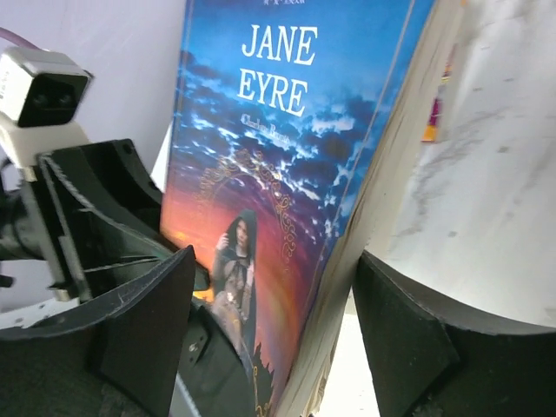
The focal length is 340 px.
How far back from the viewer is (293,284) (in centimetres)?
13.9

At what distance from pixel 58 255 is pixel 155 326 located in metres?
0.15

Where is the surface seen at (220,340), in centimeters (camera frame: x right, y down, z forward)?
(-7.9, 18.3, 47.3)

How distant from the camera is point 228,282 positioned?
7.43 inches

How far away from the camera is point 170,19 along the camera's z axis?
0.63 metres

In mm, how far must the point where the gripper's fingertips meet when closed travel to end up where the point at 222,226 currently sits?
45

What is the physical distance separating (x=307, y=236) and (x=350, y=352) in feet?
0.84

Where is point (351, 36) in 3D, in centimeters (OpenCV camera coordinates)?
(2.3, -5.4, 10.6)

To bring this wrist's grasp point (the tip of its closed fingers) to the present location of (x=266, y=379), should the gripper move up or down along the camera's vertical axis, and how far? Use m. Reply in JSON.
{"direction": "down", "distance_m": 0.057}

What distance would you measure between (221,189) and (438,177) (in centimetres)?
21.8

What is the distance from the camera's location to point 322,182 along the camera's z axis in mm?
123

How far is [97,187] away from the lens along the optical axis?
0.21 meters

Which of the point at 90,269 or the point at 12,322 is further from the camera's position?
the point at 12,322

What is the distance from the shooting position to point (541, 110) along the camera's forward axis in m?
0.26

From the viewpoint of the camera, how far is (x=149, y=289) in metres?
0.10

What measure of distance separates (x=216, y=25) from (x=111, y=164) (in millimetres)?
137

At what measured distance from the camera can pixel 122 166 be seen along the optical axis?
241mm

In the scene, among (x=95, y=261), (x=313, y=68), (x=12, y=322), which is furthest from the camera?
(x=12, y=322)

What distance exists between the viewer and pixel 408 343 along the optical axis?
0.09 meters

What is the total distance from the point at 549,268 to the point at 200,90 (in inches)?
10.54

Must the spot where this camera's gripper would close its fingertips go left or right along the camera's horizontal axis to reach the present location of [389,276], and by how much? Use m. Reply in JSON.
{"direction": "right", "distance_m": 0.037}

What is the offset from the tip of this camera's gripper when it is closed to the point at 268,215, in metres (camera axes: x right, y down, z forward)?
(-0.002, -0.018, 0.005)

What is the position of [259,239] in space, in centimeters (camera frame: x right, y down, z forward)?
(-0.8, 1.4, 16.2)

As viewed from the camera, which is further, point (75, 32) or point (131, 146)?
point (75, 32)

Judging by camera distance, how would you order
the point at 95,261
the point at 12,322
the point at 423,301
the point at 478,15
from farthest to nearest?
the point at 12,322 > the point at 478,15 > the point at 95,261 > the point at 423,301

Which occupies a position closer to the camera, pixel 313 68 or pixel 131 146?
pixel 313 68

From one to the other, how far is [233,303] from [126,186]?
123 millimetres
